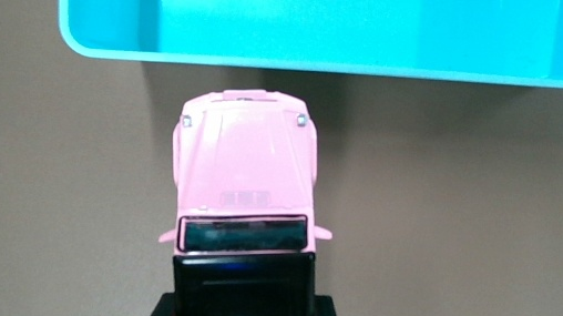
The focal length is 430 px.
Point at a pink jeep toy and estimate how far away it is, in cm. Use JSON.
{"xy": [244, 142], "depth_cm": 15.0}
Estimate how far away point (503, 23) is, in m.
0.307
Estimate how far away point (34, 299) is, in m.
0.305
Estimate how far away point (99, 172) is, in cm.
29.8
